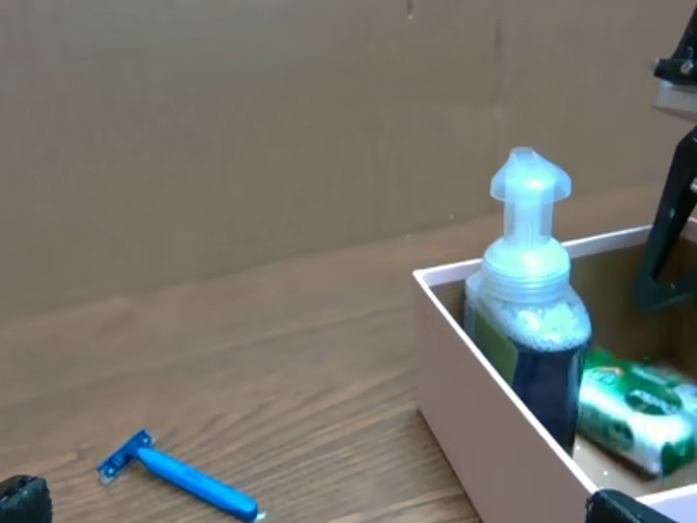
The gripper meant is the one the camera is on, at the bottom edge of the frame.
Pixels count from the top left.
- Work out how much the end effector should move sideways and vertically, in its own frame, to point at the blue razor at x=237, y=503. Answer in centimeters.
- Move 4.3 centimeters left and 16.2 centimeters down.
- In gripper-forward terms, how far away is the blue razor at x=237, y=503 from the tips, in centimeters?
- About 16.4 centimeters, forward only.
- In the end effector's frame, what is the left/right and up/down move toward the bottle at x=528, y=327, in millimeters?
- Move the gripper 104 millimeters right and 53 millimeters down.
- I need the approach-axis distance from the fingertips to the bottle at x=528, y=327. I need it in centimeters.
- 17.0 centimeters along the approach axis.
